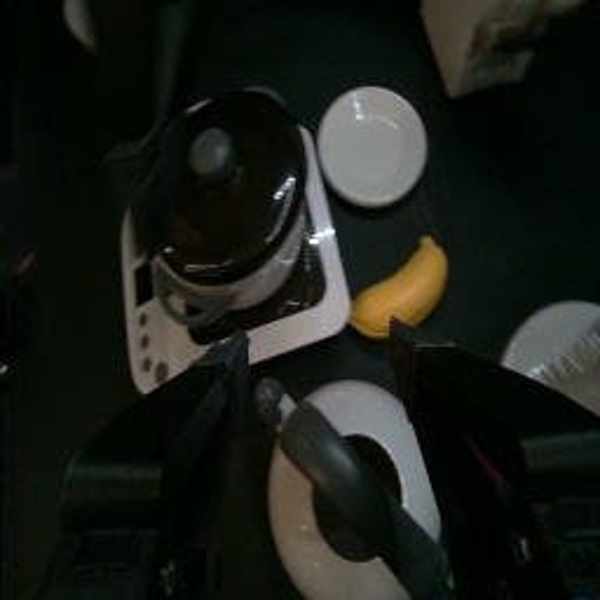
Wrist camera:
Query: Give me the depth of pixel 127,465. Round it.
Result: The depth of pixel 127,465 is 7 cm.
Query: At which pixel can you see a cooker, and how far away, in cm?
Result: 223,207, 21 cm
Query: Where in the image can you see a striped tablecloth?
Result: No striped tablecloth in view, so I can't say.
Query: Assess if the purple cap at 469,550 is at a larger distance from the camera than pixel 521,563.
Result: I don't see a purple cap.
